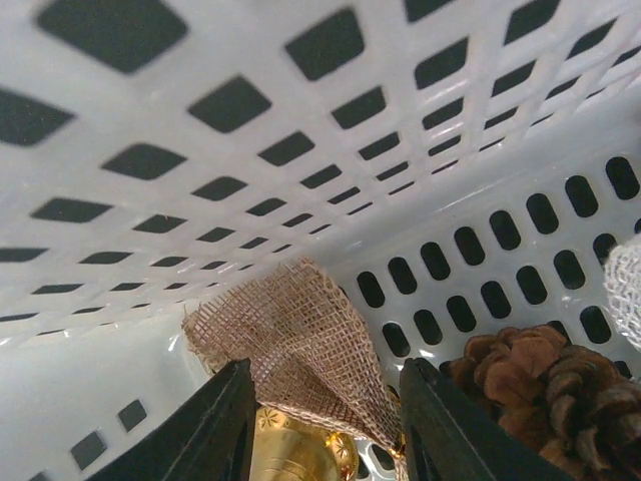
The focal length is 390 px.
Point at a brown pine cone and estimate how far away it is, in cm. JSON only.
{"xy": [557, 396], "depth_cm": 7.5}
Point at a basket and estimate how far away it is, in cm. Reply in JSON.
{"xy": [442, 149], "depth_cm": 7.3}
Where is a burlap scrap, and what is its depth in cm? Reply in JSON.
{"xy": [290, 321], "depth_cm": 10.3}
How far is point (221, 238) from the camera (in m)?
0.070
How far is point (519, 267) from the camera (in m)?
0.100
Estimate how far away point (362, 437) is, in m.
0.099
